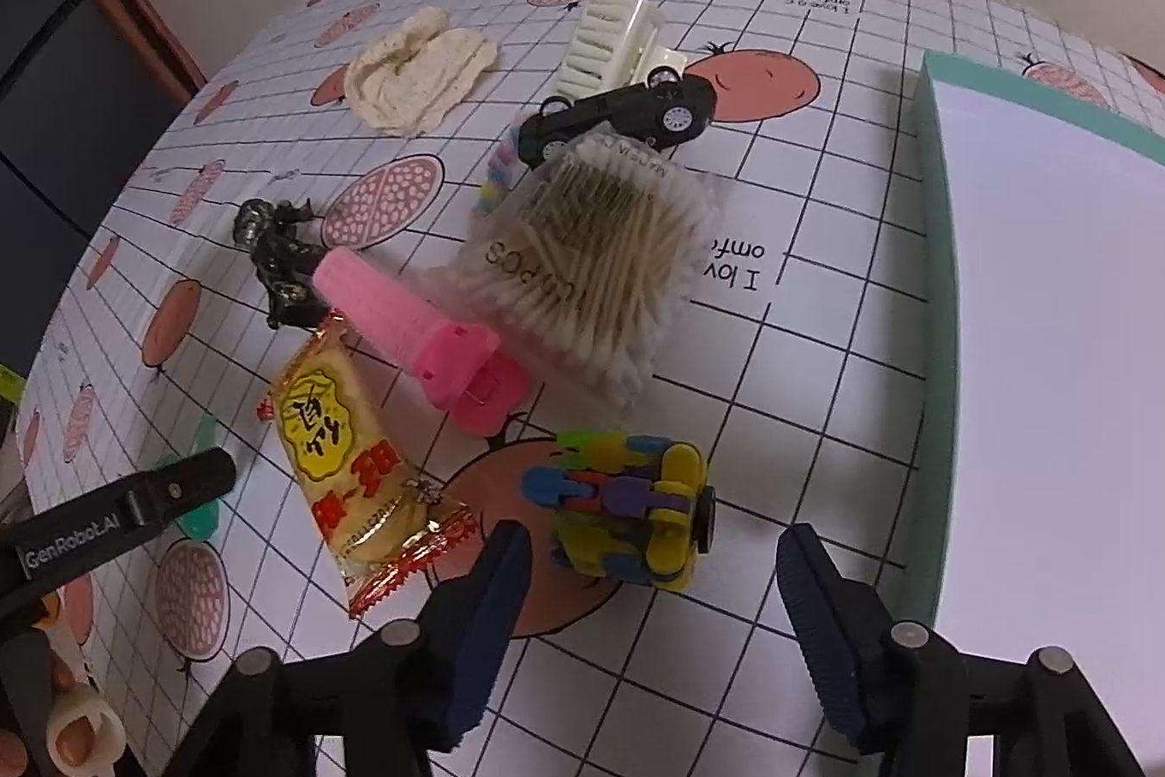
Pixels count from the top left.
- A hand sweeping in sideways from the left side of the frame would come level with which one first, the multicoloured block toy at pixel 632,501 or the yellow snack packet at pixel 380,517?
= the yellow snack packet
- If you cut out the black toy car at pixel 666,110 and the yellow snack packet at pixel 380,517 and pasted them in a row reversing their left-to-right order, which would be leftmost, the black toy car at pixel 666,110 or the yellow snack packet at pixel 380,517?
= the black toy car
